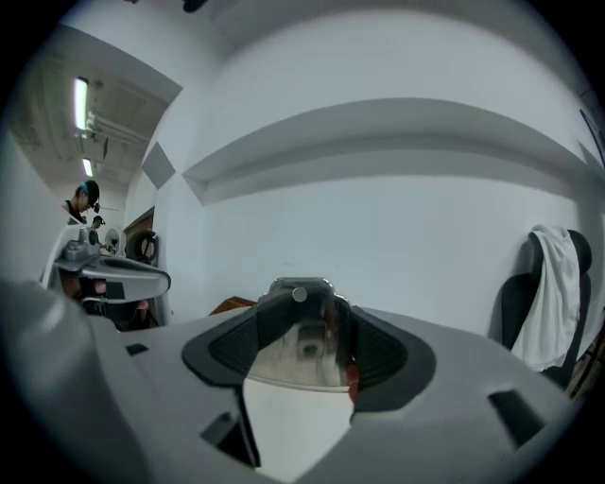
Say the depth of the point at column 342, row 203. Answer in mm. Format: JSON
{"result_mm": 448}
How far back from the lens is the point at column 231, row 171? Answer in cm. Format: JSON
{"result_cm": 65.3}
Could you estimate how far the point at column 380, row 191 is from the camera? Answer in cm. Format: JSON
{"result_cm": 40.5}
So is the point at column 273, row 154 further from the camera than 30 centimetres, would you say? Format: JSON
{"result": true}
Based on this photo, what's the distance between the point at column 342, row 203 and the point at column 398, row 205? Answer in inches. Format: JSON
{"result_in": 6.9}
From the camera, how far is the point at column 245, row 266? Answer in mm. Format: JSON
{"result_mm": 588}
